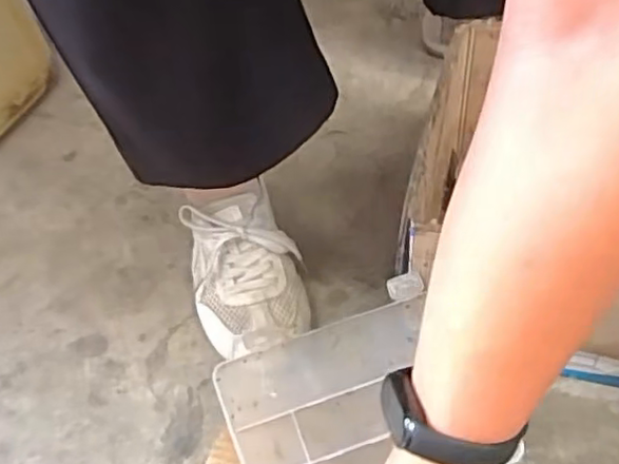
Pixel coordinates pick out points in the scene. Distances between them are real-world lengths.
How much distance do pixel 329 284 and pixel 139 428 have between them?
22.9cm

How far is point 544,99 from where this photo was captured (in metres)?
0.23

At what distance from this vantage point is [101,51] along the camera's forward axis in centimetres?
45.5

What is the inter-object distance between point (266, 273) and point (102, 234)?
0.23 meters

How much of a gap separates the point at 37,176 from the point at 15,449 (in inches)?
13.40

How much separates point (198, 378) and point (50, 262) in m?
0.23

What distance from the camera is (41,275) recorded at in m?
0.72

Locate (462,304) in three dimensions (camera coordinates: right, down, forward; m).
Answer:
(0.062, 0.030, 0.263)

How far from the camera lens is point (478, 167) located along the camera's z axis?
10.34 inches

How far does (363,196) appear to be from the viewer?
74.9 centimetres

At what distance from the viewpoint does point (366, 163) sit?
78.0cm

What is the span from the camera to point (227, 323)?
618 mm

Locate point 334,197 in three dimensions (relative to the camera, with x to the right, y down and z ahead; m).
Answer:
(0.031, -0.035, 0.757)

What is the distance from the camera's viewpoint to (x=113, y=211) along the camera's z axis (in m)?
0.77

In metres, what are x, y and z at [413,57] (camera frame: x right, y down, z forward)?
(0.137, -0.219, 0.880)

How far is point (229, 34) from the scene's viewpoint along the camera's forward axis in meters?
0.47

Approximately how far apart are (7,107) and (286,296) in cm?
44.2
